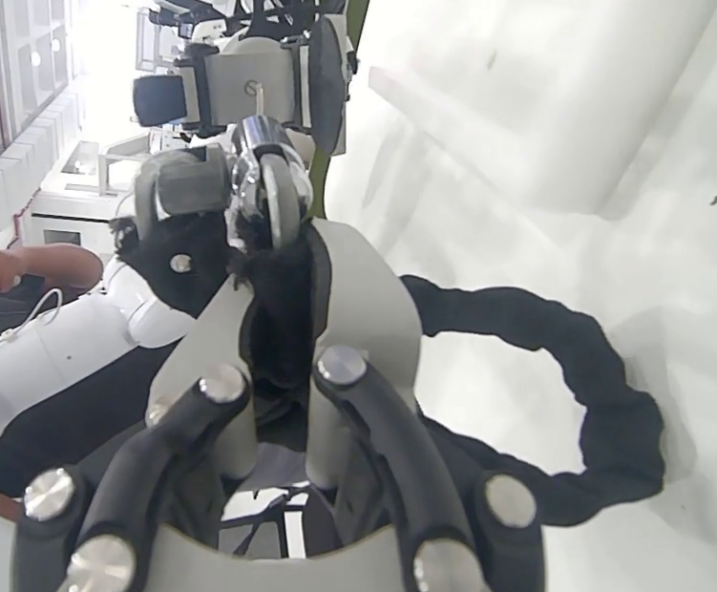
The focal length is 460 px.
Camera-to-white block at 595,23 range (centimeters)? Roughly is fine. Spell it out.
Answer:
Twenty centimetres
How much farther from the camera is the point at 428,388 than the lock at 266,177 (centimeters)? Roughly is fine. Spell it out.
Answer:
Twenty-nine centimetres
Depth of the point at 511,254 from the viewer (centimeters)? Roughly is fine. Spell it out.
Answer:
Thirty-two centimetres
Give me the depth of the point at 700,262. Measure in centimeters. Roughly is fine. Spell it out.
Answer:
Twenty-one centimetres
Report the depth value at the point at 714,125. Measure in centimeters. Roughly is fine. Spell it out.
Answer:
Twenty centimetres
